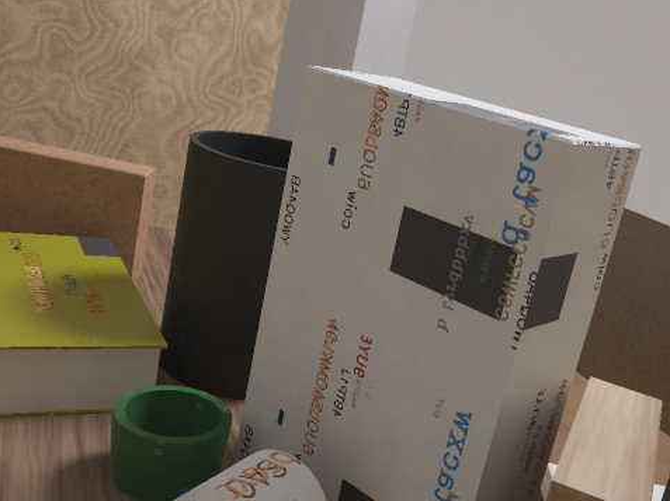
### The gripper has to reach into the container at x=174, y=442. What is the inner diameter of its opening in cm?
3.0cm.

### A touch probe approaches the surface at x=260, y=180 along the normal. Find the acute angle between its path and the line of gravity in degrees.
90 degrees.

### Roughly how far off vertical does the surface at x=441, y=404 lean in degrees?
0 degrees.

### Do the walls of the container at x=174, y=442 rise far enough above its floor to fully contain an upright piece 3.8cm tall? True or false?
False.

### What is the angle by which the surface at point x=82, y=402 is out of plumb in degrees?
1 degree.

